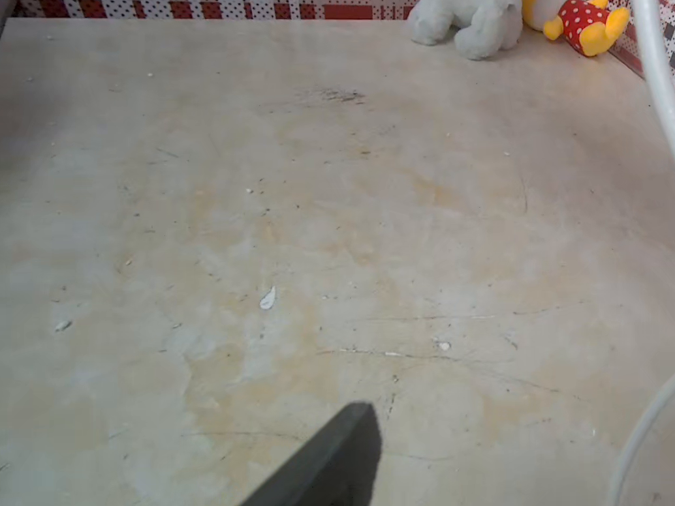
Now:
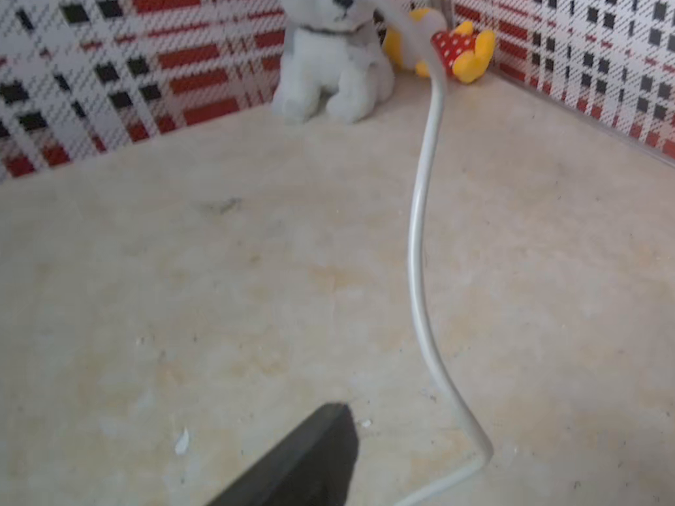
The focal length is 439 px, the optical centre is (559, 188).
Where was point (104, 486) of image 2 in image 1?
[193, 311]
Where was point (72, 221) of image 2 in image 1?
[215, 68]
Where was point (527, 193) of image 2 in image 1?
[635, 176]
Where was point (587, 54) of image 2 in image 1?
out of view
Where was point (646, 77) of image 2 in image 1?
out of view
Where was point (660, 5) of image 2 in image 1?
out of view
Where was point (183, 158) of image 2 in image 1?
[318, 44]
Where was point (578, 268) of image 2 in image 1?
out of view
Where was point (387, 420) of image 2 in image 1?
[465, 350]
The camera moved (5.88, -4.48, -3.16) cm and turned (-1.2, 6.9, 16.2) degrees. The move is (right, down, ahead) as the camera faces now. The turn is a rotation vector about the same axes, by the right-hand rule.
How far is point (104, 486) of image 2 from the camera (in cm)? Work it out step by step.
Same point in image 1: (193, 311)
Lens distortion: small, but non-square pixels can throw off triangulation
Depth by eye ≈ 27.7 cm
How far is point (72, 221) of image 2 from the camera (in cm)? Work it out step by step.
Same point in image 1: (215, 68)
Lens distortion: small, but non-square pixels can throw off triangulation
Depth by eye ≈ 44.1 cm
